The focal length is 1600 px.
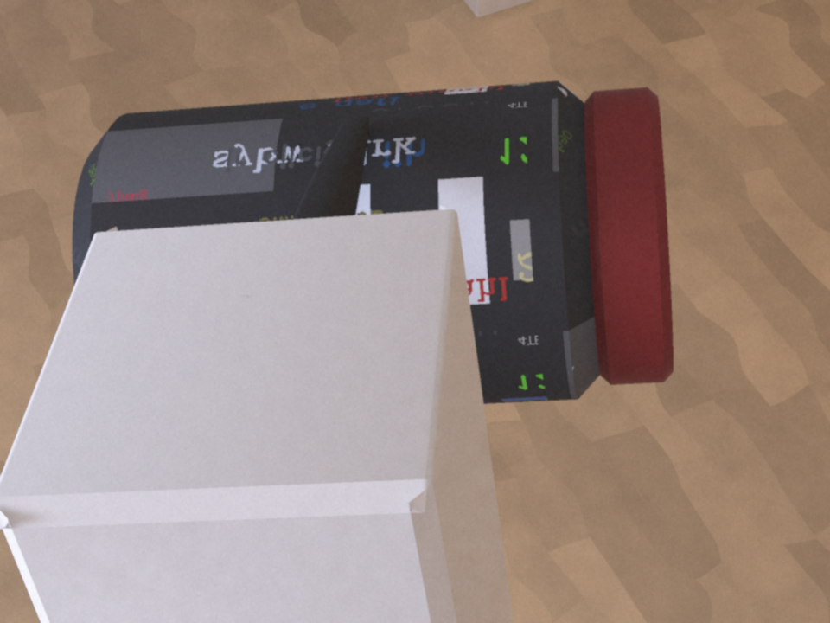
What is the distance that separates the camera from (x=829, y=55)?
2.154 metres

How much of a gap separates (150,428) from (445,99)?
0.140m

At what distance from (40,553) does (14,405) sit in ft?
5.255

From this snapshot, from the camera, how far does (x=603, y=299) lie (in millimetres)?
309

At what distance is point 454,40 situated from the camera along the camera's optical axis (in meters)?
2.143

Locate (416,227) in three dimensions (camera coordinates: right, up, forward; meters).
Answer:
(0.000, 0.012, 0.232)

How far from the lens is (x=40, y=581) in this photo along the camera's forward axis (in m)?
0.203

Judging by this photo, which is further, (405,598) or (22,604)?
(22,604)

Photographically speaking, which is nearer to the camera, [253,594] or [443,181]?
[253,594]

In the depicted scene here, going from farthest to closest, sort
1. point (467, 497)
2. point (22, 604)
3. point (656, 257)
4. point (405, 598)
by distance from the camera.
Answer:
1. point (22, 604)
2. point (656, 257)
3. point (467, 497)
4. point (405, 598)

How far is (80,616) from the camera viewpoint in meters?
0.207

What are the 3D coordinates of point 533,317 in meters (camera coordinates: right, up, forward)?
(0.023, -0.001, 0.309)

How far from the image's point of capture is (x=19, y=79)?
81.23 inches

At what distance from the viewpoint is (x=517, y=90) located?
32.6 cm

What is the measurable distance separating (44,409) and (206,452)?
2.5 centimetres

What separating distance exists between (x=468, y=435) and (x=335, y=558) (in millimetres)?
42

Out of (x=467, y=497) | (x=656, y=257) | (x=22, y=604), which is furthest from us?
(x=22, y=604)

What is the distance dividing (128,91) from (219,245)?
187.5cm

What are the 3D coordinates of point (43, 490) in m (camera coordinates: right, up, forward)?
(-0.046, -0.022, 0.198)

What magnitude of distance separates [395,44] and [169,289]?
76.28 inches

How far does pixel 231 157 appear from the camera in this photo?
0.320 m

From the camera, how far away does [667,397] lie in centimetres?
179.4

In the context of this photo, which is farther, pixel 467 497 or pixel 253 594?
pixel 467 497
